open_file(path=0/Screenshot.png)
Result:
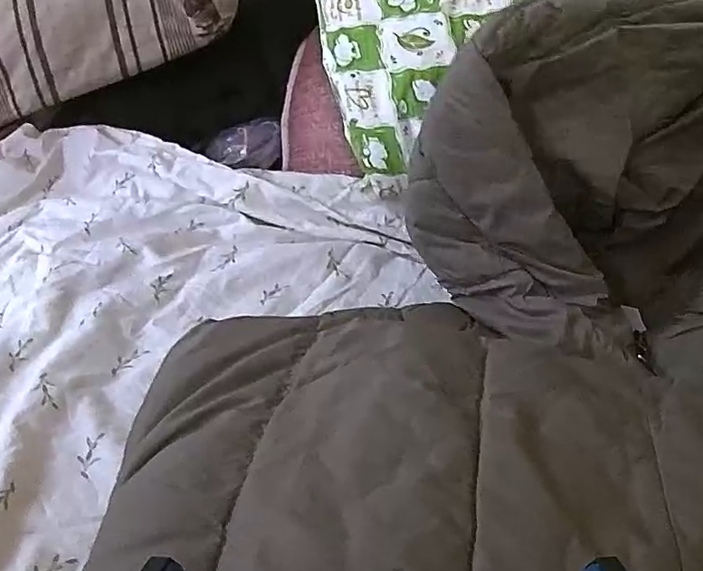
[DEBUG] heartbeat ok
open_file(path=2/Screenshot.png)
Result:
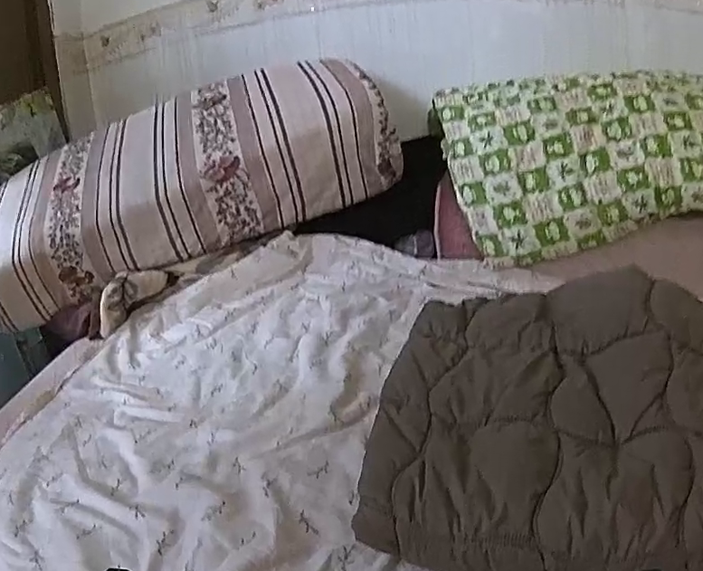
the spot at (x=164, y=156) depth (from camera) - 34.2 inches
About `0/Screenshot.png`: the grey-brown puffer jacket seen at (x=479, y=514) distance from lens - 5.7 inches
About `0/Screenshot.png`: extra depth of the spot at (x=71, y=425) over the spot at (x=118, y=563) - 4.3 inches
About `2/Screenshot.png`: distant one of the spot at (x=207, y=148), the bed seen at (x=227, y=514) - the spot at (x=207, y=148)
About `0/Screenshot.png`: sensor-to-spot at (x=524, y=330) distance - 11.6 inches
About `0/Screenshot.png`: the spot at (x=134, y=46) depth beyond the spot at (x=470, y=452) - 10.4 inches
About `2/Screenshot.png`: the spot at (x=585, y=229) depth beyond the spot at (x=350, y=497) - 12.1 inches
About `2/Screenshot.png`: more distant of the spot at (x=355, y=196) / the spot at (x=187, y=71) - the spot at (x=187, y=71)
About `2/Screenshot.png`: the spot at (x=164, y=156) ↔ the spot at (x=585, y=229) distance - 25.9 inches
